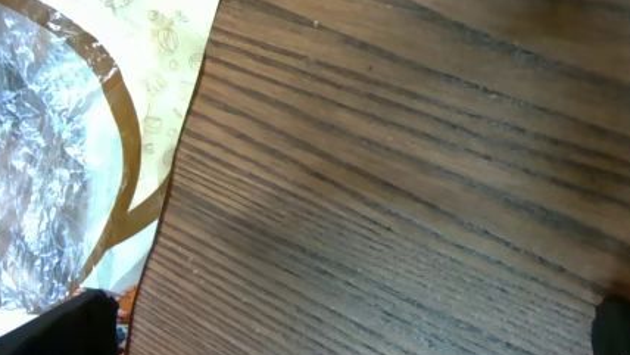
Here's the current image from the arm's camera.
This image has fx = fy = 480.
Input: Between the surface at (390,171) and the surface at (604,80), what's closest to the camera?
Output: The surface at (604,80).
Input: The surface at (623,152) or the surface at (392,261), which one's closer?
Output: The surface at (623,152).
Input: Which of the two, the surface at (443,237) or the surface at (93,254), is further from the camera?
Output: The surface at (93,254).
